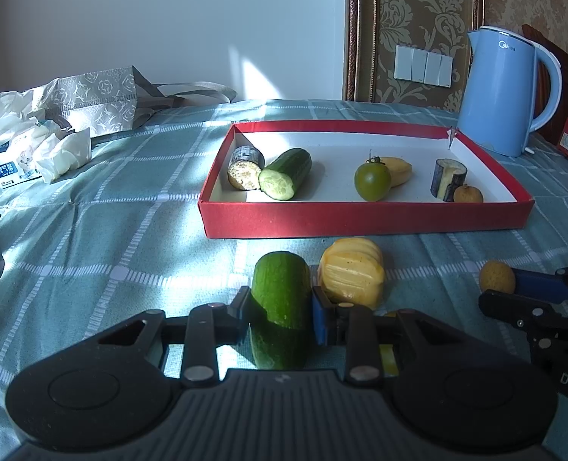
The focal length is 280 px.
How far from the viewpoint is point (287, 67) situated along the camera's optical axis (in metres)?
0.64

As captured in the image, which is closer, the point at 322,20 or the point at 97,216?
the point at 97,216

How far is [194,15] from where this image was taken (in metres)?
0.54

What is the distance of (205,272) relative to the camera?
0.618 feet

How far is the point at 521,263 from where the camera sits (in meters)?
0.19

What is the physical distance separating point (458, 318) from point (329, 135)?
0.27 meters

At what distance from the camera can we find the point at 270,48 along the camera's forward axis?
2.005ft

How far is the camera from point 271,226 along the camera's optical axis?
0.21 metres

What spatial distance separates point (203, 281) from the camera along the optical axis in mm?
183

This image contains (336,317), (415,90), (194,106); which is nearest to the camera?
(336,317)

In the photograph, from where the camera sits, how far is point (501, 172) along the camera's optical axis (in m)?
0.25

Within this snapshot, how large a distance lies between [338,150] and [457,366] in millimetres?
309

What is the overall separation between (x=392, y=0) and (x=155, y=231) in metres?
0.70

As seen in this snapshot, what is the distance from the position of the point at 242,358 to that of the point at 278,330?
0.04m

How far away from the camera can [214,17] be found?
546mm

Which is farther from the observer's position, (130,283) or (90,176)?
(90,176)

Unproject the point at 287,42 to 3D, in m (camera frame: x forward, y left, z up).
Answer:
(0.598, -0.009, 0.472)

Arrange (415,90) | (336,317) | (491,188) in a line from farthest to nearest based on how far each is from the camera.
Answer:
(415,90)
(491,188)
(336,317)

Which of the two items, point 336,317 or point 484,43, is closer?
point 336,317

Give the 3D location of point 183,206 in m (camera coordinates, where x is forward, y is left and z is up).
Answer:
(0.250, 0.093, 0.022)

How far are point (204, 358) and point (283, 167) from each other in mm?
194

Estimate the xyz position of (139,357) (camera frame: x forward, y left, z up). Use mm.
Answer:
(61, 37, -33)

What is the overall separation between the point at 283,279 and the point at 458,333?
87mm
